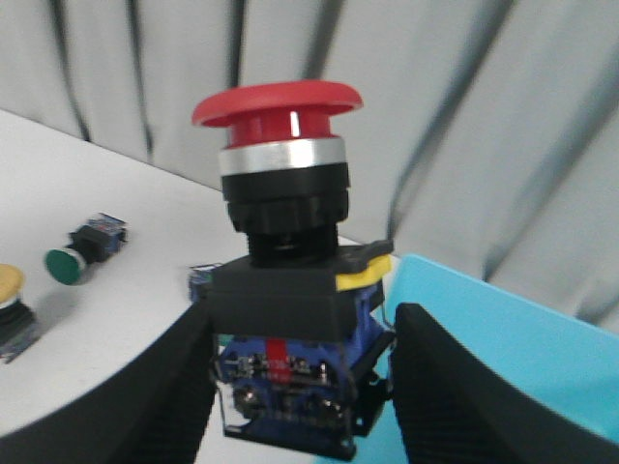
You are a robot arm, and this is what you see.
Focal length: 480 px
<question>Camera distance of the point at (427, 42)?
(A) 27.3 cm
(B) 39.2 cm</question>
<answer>B</answer>
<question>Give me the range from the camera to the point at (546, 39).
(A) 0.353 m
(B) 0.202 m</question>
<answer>A</answer>
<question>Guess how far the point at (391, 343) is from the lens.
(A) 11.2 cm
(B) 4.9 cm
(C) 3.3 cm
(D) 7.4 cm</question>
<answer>A</answer>
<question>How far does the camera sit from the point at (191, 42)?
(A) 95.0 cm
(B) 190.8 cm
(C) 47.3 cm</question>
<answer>C</answer>
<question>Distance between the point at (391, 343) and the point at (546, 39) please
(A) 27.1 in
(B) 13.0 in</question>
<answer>B</answer>
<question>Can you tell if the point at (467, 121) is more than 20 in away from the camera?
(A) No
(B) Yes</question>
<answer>A</answer>
